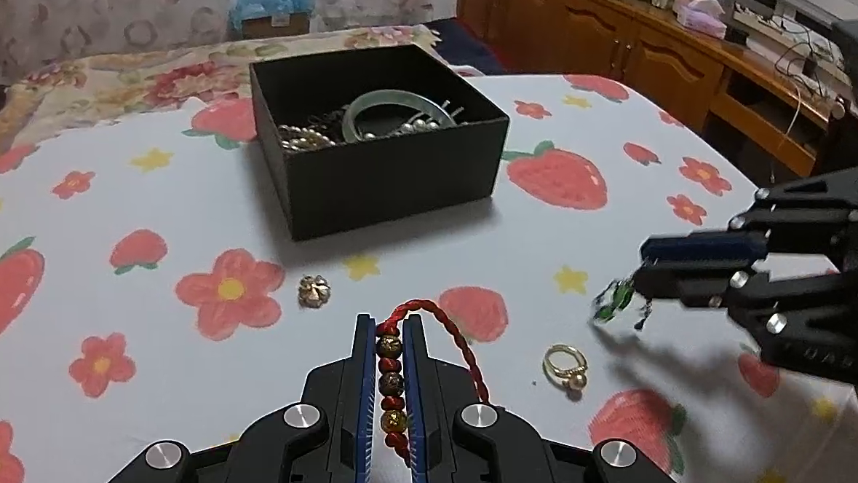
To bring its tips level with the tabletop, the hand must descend 5.8 cm.
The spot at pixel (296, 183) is 3.9 cm above the tabletop.
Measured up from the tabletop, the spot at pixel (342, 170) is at 4.2 cm.
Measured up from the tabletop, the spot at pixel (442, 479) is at 9.1 cm.
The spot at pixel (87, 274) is 0.0 cm above the tabletop.
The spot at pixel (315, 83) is 3.6 cm above the tabletop.
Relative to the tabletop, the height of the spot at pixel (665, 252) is 5.1 cm.
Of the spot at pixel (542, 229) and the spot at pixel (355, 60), the spot at pixel (355, 60) is higher.
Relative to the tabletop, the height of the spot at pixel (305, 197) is 3.0 cm.
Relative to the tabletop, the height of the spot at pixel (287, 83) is 3.9 cm.
